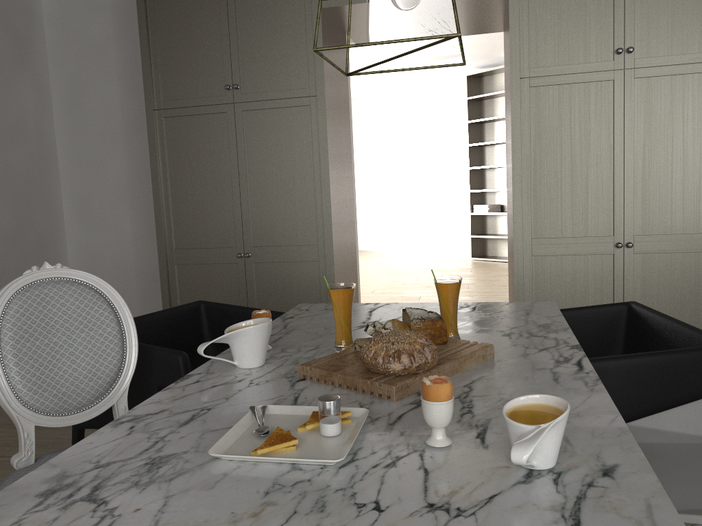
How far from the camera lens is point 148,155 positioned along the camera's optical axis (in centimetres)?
405

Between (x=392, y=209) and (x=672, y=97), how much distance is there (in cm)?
675

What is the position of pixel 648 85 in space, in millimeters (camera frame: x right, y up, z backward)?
(1409, 844, -2883)

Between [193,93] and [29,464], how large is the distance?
7.96ft

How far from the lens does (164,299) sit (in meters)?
3.55

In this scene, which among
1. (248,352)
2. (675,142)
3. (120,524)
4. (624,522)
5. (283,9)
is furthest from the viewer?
(283,9)

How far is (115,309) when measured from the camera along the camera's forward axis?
159 cm

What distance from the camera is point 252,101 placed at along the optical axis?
3308 mm

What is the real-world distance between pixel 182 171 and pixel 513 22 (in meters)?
1.93

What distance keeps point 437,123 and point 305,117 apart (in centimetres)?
574

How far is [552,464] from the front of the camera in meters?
0.82

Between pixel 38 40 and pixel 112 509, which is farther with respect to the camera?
pixel 38 40

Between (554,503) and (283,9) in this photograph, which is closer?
(554,503)

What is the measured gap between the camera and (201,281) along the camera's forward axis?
3516mm

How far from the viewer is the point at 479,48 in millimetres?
6753

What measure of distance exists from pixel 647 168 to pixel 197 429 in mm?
2649

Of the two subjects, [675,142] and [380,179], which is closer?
[675,142]

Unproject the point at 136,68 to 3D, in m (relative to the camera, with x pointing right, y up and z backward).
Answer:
(-1.40, 1.27, -3.99)

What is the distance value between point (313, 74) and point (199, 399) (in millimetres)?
2399

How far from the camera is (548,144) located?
301 centimetres

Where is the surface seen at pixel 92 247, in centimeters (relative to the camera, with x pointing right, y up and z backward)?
(-179, 11, -422)

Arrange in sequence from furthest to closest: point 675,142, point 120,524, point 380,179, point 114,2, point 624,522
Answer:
1. point 380,179
2. point 114,2
3. point 675,142
4. point 120,524
5. point 624,522

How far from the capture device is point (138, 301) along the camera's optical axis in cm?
420
